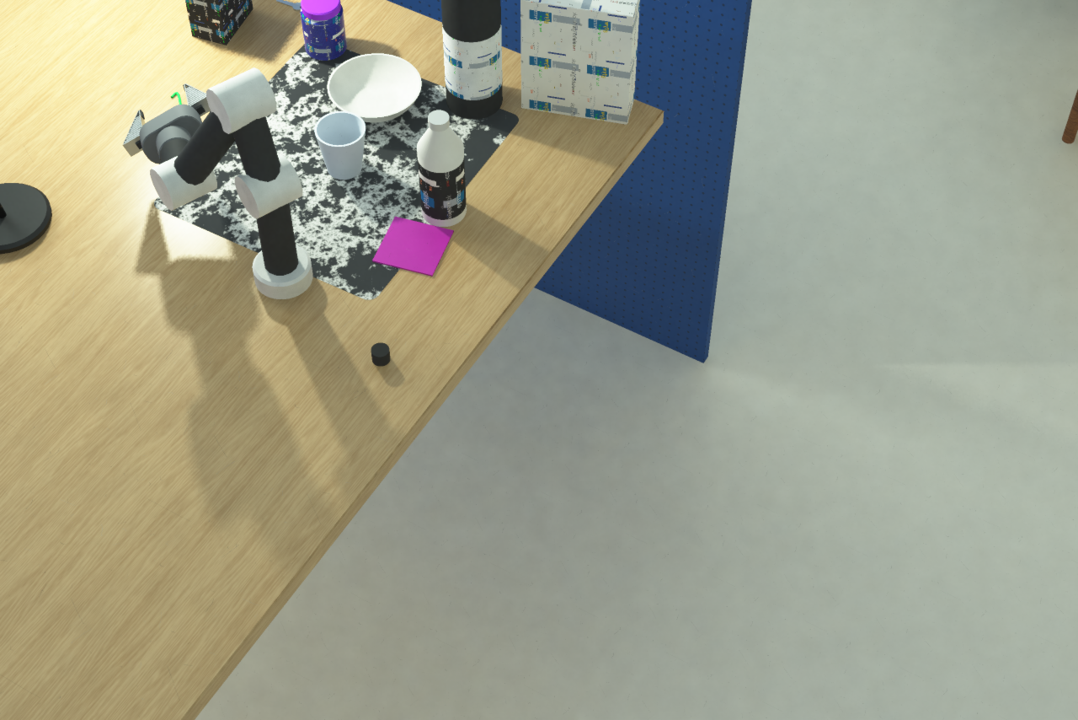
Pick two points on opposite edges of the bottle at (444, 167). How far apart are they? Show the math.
Physical size ~ 6.4 cm
Opposite edges: (418, 169), (464, 167)
Size in the image = sqrt((464 - 418)**2 + (169 - 167)**2) = 46 px
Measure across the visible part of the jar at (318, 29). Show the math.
Physical size ~ 6.6 cm
Opposite edges: (303, 31), (345, 27)
Size in the image = sqrt((345 - 303)**2 + (31 - 27)**2) = 42 px
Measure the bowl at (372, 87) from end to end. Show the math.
Physical size ~ 14.3 cm
Opposite edges: (328, 87), (420, 87)
Size in the image = 420 - 328 = 92 px
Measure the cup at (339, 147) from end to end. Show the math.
Physical size ~ 10.0 cm
Opposite edges: (339, 111), (339, 179)
Size in the image = 179 - 111 = 68 px
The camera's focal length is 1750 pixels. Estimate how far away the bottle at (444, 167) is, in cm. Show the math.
Depth = focal length * physical size / size in the image = 1750 * 6.4 / 46 = 243.5 cm
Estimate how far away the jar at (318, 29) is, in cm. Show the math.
Depth = focal length * physical size / size in the image = 1750 * 6.6 / 42 = 275.0 cm
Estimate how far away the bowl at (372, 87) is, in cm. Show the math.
Depth = focal length * physical size / size in the image = 1750 * 14.3 / 92 = 272.0 cm
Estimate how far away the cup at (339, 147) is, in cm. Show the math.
Depth = focal length * physical size / size in the image = 1750 * 10.0 / 68 = 257.4 cm
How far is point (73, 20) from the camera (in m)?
2.851
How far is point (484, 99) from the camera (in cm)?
268.1
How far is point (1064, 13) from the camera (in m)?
4.254
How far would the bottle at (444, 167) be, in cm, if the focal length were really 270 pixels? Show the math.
Depth = focal length * physical size / size in the image = 270 * 6.4 / 46 = 37.6 cm
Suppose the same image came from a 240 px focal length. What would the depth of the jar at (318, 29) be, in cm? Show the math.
Depth = focal length * physical size / size in the image = 240 * 6.6 / 42 = 37.7 cm
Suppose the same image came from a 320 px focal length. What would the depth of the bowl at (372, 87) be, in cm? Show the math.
Depth = focal length * physical size / size in the image = 320 * 14.3 / 92 = 49.7 cm
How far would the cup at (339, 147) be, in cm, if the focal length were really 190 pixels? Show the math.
Depth = focal length * physical size / size in the image = 190 * 10.0 / 68 = 27.9 cm
